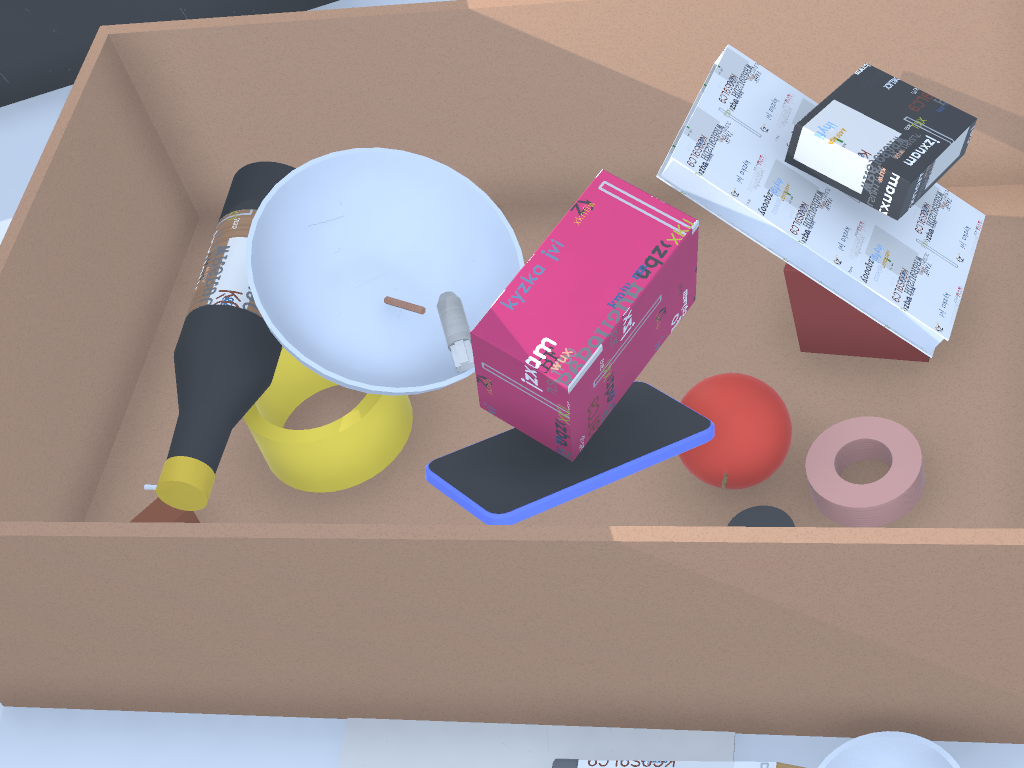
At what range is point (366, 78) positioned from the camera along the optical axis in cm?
132.5

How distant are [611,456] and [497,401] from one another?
0.067 metres

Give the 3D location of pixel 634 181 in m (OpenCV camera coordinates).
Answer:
(0.079, -0.130, 1.352)

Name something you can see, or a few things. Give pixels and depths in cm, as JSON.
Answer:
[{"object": "book", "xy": [816, 215], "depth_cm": 113.1}]

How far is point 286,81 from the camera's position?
1340mm

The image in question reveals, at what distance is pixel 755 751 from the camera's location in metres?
1.084

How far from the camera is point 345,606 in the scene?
3.501 feet

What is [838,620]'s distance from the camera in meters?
0.995

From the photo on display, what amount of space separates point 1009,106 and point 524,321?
367mm

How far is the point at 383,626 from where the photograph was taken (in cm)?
107.5

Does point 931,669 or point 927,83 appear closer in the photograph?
point 931,669

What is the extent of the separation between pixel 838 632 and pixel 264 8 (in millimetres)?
781

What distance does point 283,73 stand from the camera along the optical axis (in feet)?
4.379

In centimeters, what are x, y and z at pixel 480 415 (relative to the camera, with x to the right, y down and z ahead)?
(-1.9, 1.9, 127.6)

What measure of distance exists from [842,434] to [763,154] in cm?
16.4

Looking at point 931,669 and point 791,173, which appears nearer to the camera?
point 931,669

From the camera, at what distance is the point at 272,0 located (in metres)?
1.576

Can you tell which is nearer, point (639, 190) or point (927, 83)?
point (639, 190)
